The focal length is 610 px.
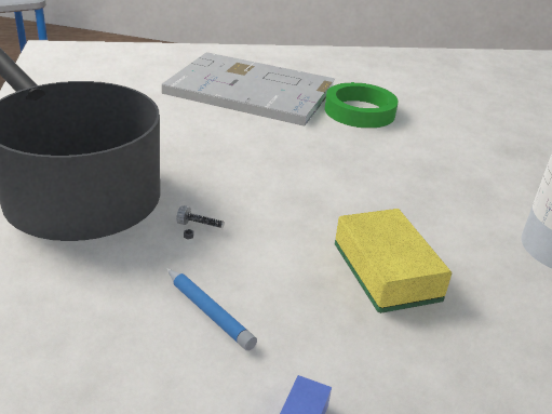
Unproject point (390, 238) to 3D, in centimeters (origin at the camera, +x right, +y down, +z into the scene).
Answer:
(10.7, 2.9, 57.1)

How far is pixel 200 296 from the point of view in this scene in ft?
1.71

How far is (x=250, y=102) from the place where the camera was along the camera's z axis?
2.778 ft

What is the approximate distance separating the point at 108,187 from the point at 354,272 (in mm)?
245

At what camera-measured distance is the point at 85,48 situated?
101.2 centimetres

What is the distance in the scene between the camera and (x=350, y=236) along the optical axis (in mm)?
574

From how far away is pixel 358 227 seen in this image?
582mm

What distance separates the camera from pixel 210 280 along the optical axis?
55.7 cm

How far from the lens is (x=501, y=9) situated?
2.65 m

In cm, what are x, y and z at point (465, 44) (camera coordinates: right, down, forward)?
(85.7, -73.5, 276.4)

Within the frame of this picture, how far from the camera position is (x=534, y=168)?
2.556 feet

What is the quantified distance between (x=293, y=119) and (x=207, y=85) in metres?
0.14

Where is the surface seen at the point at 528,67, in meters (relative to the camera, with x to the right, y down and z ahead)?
(0.450, -0.248, 1.086)

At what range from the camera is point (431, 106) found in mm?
915
